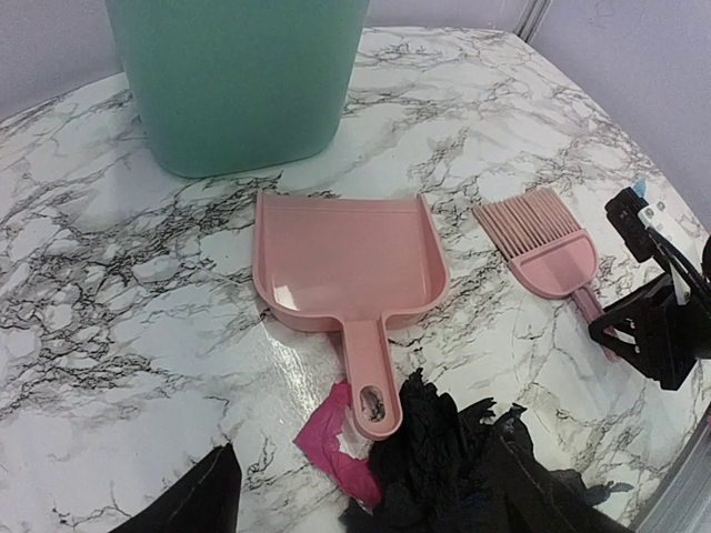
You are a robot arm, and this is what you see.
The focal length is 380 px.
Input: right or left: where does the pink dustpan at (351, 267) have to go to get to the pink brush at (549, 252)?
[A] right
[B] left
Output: A
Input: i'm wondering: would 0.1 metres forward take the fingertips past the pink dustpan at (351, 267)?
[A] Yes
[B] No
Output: B
